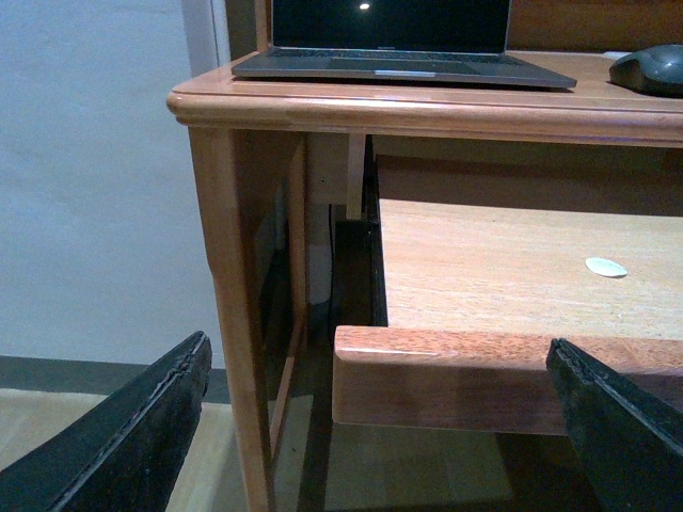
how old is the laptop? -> can't tell from the photo
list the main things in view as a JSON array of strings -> ["laptop", "computer mouse", "wooden desk", "open drawer", "small pale oval object", "wall", "floor", "two dark gripper fingers"]
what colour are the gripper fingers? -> black
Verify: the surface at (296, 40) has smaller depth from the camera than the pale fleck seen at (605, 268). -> no
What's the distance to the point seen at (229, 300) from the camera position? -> 16.9 inches
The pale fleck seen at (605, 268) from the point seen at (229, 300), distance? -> 12.8 inches
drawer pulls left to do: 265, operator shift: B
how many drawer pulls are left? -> 265
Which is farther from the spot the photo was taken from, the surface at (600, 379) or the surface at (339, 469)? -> the surface at (339, 469)
